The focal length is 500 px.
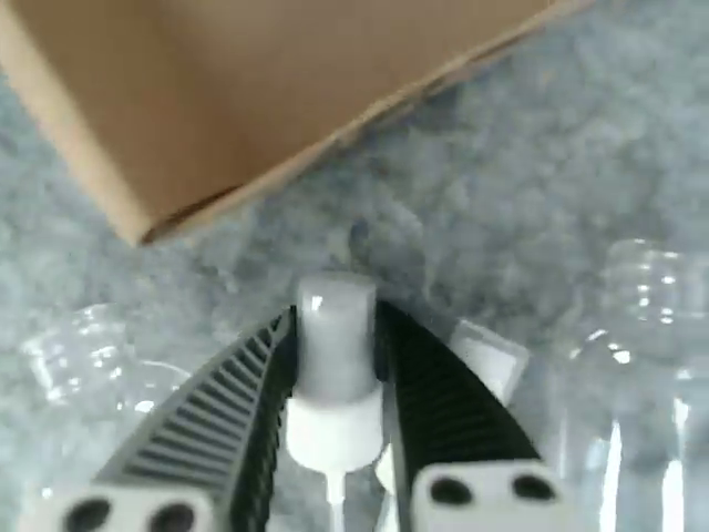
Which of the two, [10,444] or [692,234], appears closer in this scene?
[692,234]

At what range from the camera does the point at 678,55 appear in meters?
0.11

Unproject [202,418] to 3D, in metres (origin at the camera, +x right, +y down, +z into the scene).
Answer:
(-0.028, 0.028, 0.094)

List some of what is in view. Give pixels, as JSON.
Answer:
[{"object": "cardboard box", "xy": [189, 111]}]

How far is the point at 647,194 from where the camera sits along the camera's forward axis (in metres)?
0.12

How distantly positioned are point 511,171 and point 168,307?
0.10m

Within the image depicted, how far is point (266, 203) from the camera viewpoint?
0.13 m

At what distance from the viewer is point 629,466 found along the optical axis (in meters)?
0.14

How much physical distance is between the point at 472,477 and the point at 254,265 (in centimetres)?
7.7

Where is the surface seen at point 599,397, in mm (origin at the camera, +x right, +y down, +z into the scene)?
(65, 33, 131)

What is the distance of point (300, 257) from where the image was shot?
12.9cm

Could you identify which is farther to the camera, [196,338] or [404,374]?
[196,338]

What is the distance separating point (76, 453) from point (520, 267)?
138 millimetres

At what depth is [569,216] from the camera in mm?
120

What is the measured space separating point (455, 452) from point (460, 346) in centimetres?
4.2

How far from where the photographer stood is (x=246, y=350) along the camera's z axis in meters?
0.11

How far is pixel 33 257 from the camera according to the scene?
135 millimetres

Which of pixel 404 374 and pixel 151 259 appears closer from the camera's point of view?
pixel 404 374
